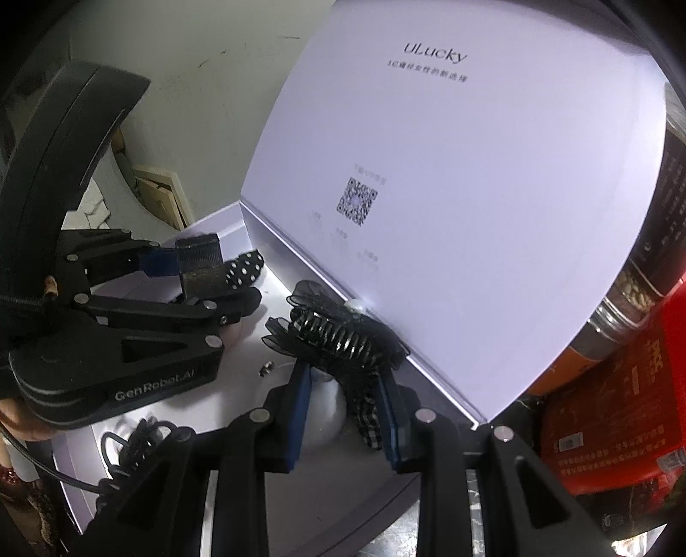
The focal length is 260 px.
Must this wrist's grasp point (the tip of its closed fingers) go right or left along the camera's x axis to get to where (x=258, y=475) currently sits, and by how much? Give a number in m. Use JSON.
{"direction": "left", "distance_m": 0.023}

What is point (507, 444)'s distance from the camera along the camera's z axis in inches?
2.30

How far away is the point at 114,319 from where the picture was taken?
81 mm

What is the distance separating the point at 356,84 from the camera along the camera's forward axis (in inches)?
4.20

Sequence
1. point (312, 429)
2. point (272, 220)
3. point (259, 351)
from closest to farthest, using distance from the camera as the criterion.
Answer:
point (312, 429)
point (272, 220)
point (259, 351)

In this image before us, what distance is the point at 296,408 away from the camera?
3.34 inches

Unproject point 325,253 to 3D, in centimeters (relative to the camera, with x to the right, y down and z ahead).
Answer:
(-0.8, -2.3, 13.7)

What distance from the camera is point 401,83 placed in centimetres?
9.2

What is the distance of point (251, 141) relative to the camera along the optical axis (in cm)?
36.5

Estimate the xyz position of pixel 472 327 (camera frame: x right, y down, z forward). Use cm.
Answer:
(5.1, 1.2, 9.3)

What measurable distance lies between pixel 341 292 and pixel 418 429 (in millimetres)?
79

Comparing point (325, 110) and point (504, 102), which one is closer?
point (504, 102)

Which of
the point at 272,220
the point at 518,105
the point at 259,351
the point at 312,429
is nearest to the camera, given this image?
the point at 518,105

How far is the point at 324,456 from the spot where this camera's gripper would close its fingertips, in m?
0.066

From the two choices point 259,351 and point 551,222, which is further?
point 259,351

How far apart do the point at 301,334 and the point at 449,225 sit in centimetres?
8.1

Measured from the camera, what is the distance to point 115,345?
0.075 metres

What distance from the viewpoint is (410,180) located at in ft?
0.329

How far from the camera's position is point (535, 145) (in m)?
0.064

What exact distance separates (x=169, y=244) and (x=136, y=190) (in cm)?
93.8

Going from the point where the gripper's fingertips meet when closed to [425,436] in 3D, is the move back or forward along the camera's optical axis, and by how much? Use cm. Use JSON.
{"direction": "back", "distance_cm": 6.0}

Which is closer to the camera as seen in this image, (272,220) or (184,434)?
(184,434)

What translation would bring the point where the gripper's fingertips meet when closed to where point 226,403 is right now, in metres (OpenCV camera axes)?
(-0.080, 0.038, 0.031)

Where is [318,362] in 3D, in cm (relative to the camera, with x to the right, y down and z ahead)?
(-1.0, 3.0, 11.6)

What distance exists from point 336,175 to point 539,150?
96mm

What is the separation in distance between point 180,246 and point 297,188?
88mm

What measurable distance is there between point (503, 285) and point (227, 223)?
22.4 cm
